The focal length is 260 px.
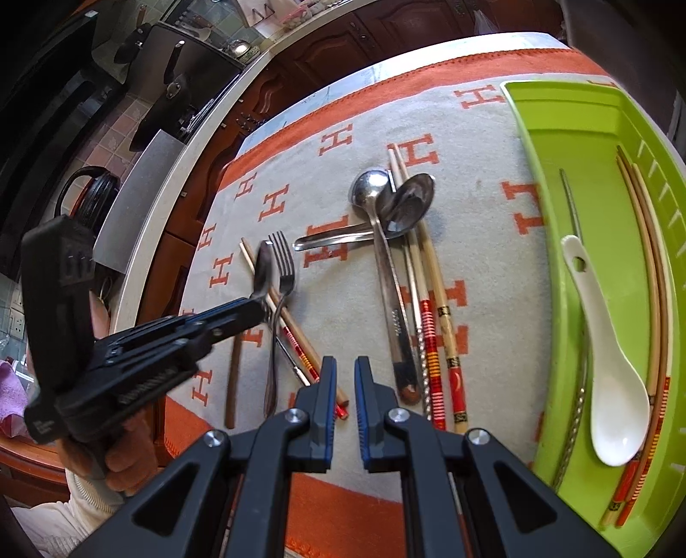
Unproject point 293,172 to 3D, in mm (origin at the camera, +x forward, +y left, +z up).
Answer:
(299, 63, 155)

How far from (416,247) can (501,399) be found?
110 millimetres

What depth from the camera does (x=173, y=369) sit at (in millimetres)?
102

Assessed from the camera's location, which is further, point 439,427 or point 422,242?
point 422,242

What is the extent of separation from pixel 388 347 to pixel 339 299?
5.5 centimetres

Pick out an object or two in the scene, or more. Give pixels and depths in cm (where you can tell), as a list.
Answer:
- green tray (557, 128)
- fork (281, 274): 22.6 cm
- white ceramic spoon (608, 386)

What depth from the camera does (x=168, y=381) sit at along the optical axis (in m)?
0.095

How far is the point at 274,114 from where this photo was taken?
68.3 cm

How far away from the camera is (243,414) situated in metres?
0.217

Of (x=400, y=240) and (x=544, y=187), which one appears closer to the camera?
(x=544, y=187)

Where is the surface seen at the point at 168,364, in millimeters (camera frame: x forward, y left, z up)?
(101, 83, -33)

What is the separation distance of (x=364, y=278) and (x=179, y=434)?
1.097ft

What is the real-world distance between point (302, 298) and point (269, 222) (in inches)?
4.86

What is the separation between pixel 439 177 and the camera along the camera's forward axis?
0.181 meters

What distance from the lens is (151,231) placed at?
0.389m

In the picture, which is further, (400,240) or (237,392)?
(237,392)

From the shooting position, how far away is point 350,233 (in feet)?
0.674

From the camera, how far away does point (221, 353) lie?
26.5 centimetres
